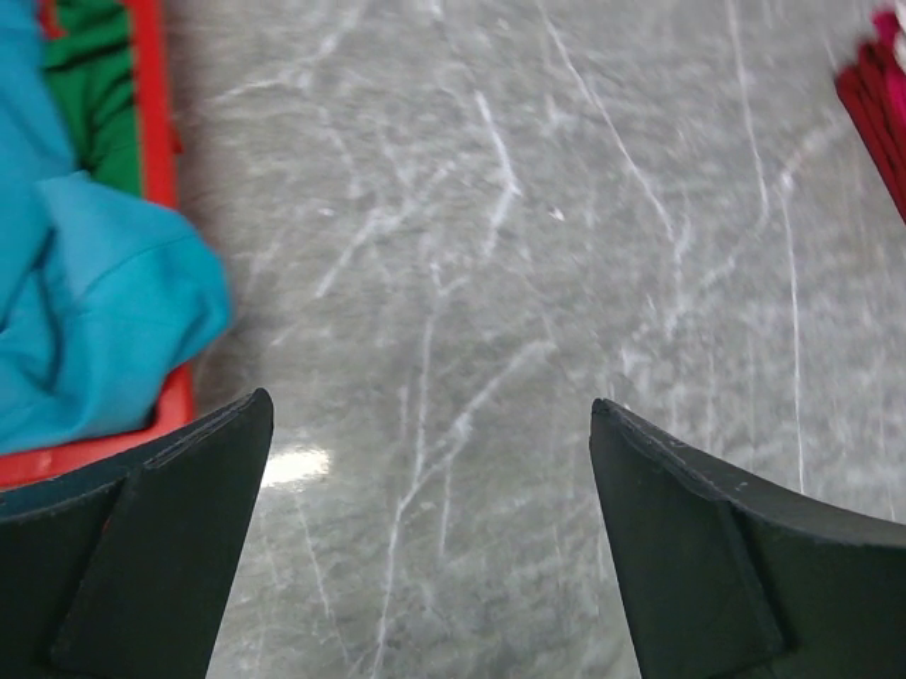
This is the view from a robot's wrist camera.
Along the gripper's pointing direction, how far is the fingertip plane from the cloth at [115, 293]? Tell me briefly. Something like 9.0cm.
How far across, left or right, is the cloth at [115, 293] from the jaws? Tell me briefly. About 14.5cm to the left, I think.
